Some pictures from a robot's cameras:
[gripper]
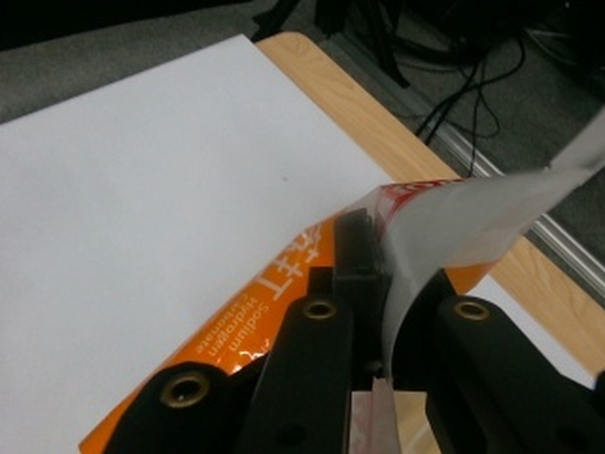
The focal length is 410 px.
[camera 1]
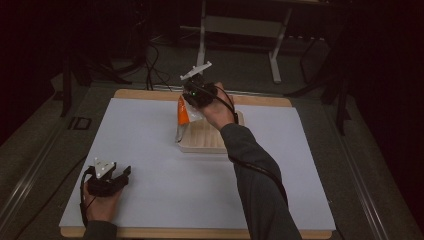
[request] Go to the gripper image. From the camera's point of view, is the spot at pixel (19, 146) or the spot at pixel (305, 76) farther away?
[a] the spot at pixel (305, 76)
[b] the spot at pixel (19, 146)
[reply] [a]
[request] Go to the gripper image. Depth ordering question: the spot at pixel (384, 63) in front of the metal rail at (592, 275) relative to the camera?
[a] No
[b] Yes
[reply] [a]
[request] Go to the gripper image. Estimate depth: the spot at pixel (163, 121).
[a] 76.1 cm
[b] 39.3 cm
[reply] [b]
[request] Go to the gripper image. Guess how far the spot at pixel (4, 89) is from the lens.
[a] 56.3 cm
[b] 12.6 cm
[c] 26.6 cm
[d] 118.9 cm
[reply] [d]
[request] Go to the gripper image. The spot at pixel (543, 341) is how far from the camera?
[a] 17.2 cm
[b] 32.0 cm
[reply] [b]
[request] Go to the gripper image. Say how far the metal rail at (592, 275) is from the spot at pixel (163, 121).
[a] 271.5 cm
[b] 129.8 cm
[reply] [b]
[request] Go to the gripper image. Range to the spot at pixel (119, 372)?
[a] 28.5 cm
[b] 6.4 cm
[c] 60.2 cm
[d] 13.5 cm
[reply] [a]
